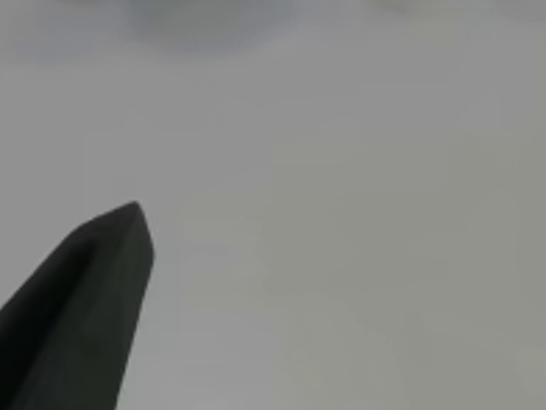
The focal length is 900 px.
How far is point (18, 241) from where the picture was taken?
36.4 centimetres.
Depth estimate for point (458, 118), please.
39.1 centimetres.
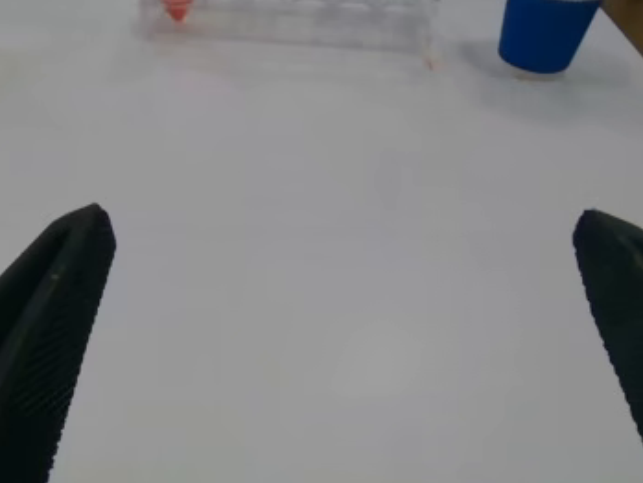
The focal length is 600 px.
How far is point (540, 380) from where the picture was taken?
27.9 centimetres.
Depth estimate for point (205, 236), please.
33.1 centimetres.
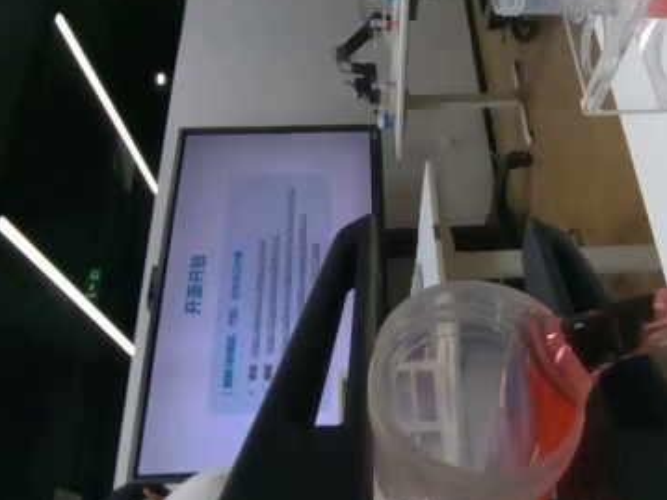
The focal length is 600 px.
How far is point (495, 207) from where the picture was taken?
319.8 centimetres.
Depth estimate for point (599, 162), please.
217.3 centimetres.
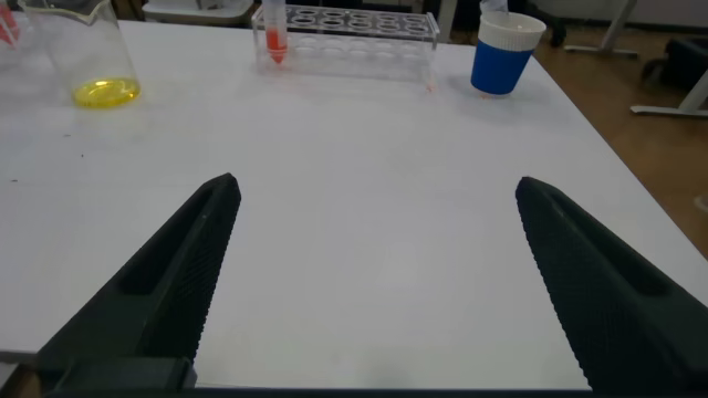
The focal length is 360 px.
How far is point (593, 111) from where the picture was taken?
201.3 centimetres.
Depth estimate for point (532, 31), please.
41.6 centimetres.
